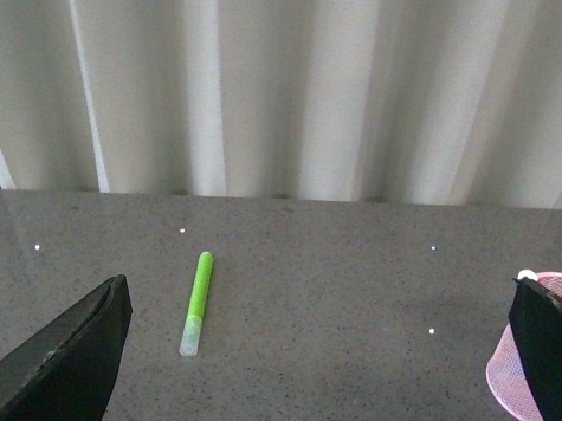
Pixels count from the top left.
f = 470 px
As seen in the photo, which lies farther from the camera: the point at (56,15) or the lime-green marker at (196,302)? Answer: the point at (56,15)
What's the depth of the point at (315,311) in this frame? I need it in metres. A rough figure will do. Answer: 0.48 metres
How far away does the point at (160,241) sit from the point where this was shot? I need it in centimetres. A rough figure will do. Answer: 57 centimetres
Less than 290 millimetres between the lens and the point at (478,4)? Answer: no
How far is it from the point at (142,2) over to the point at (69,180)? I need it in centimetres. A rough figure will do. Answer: 29 centimetres
